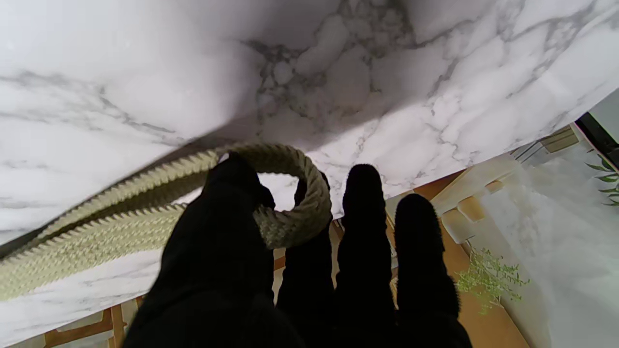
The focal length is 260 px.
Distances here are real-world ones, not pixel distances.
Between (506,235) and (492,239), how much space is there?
0.041 metres

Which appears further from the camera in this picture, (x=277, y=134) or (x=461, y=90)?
(x=461, y=90)

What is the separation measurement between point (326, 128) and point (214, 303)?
11.8cm

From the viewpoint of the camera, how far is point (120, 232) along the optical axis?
0.136m

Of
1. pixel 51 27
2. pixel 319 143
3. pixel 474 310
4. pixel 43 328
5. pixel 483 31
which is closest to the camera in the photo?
pixel 51 27

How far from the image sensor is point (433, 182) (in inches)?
27.21

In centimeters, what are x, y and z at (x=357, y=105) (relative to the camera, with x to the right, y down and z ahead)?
(2.9, -4.3, 14.2)

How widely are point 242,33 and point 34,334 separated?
49.0 centimetres

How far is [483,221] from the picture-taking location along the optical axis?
2.127ft

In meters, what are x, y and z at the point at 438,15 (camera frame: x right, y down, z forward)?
(0.054, -0.068, 0.106)

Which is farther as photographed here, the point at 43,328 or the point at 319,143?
the point at 43,328

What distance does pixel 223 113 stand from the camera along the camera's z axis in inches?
4.48

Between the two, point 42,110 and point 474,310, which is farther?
point 474,310

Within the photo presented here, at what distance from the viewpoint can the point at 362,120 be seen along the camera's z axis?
0.157m

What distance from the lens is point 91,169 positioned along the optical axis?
0.381 feet

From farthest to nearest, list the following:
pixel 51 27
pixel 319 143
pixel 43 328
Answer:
1. pixel 43 328
2. pixel 319 143
3. pixel 51 27

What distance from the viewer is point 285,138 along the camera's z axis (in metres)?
0.147

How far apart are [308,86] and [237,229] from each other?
76 mm

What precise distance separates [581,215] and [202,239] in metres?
0.852

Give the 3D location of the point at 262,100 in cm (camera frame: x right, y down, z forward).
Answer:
(-1.8, -3.7, 11.5)

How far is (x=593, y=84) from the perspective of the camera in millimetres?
236

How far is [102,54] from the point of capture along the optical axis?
7.6 centimetres

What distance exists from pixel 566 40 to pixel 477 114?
0.063 metres
